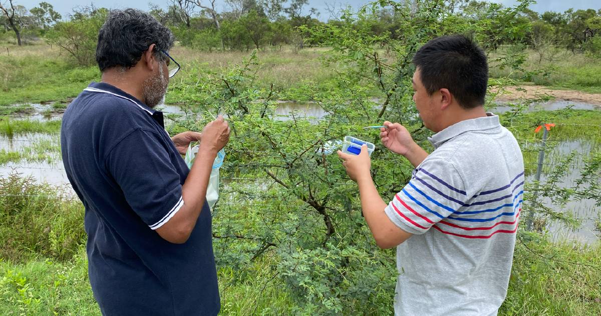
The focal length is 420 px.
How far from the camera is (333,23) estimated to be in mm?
2939

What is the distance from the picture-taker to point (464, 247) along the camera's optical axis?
4.58 ft

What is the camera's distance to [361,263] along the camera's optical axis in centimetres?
199

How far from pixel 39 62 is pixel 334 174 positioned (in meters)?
25.4

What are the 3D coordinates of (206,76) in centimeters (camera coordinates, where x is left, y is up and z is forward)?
(54, 46, 240)

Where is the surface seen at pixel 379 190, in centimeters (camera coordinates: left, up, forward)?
(-47, -19, 245)

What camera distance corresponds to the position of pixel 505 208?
1.38 metres

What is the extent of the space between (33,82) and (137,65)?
69.1 feet

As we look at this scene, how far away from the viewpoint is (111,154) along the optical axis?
53.4 inches

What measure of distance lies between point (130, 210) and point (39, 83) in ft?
69.1

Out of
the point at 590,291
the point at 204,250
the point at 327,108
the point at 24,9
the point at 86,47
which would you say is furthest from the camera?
the point at 24,9

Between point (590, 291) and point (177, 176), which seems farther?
point (590, 291)

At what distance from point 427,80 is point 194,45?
91.9 feet

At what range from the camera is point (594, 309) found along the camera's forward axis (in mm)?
3242

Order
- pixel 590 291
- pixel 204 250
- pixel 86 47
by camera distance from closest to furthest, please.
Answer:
pixel 204 250, pixel 590 291, pixel 86 47

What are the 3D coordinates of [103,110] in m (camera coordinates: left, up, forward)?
(0.66, 0.16, 1.39)

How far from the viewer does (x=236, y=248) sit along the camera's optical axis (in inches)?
97.7

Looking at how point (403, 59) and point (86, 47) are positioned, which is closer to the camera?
point (403, 59)

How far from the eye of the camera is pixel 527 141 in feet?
9.87

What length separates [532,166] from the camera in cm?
718

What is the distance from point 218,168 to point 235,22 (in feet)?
88.0

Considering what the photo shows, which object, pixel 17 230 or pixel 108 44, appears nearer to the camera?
pixel 108 44

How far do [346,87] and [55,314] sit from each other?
272 cm
